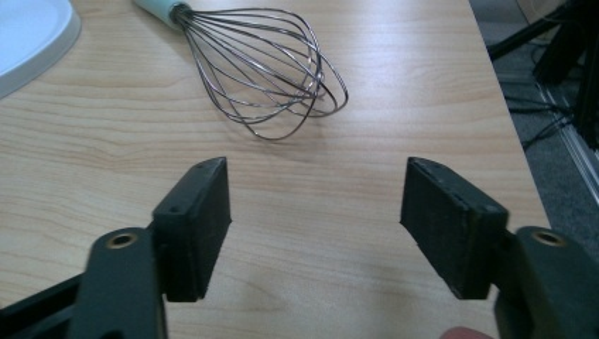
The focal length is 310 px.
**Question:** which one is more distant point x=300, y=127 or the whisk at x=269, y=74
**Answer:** the whisk at x=269, y=74

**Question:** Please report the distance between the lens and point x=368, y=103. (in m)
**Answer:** around 0.182m

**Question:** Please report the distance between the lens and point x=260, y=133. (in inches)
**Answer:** around 6.7in

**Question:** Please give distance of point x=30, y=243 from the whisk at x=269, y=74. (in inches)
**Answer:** around 6.0in

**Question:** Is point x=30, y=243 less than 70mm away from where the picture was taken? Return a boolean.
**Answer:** false

